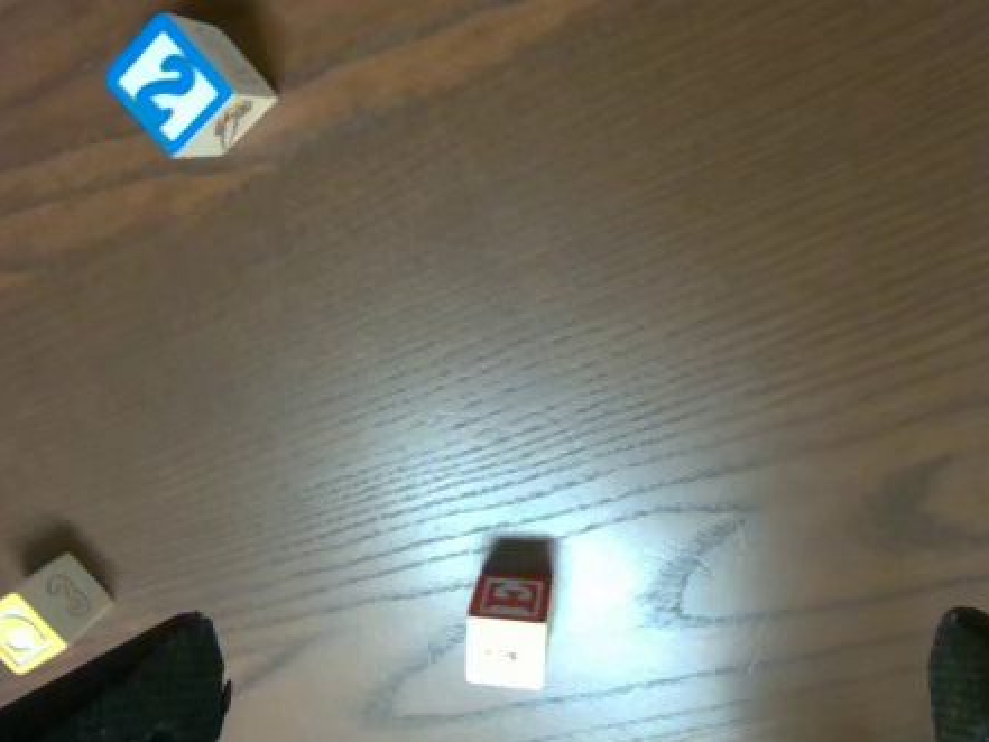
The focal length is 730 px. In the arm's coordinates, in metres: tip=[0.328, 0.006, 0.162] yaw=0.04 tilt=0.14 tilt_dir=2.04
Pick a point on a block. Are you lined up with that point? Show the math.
Block: at (185, 81)
Going straight down, the gripper lands at: (595, 352)
Offset right in the picture ≈ -0.121 m
Offset up in the picture ≈ 0.087 m
Picture right, in the arm's axes = (cos(yaw), sin(yaw)) = (cos(0.04), sin(0.04)) = (0.999, 0.040)
Picture up, in the arm's axes = (-sin(yaw), cos(yaw)) = (-0.040, 0.999)
Move = offset right × picture right + offset up × picture up = -0.121 × (0.999, 0.040) + 0.087 × (-0.040, 0.999) = (-0.124, 0.082) m
Target = tip + move = (0.328, 0.006) + (-0.124, 0.082) = (0.204, 0.088) m
Length of the move = √((-0.124)² + 0.082²) = 0.149 m
Lined up (within 0.02 m)? 0.149 ≥ 0.02, so no
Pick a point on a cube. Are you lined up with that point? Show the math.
Cube: at (510, 613)
Going straight down, the gripper lands at: (595, 352)
Offset right in the picture ≈ -0.031 m
Offset up in the picture ≈ -0.095 m
Picture right, in the arm's axes = (cos(yaw), sin(yaw)) = (cos(0.04), sin(0.04)) = (0.999, 0.040)
Picture up, in the arm's axes = (-sin(yaw), cos(yaw)) = (-0.040, 0.999)
Move = offset right × picture right + offset up × picture up = -0.031 × (0.999, 0.040) + (-0.095) × (-0.040, 0.999) = (-0.027, -0.096) m
Target = tip + move = (0.328, 0.006) + (-0.027, -0.096) = (0.301, -0.090) m
Length of the move = √((-0.027)² + (-0.096)²) = 0.100 m
Lined up (within 0.02 m)? 0.100 ≥ 0.02, so no
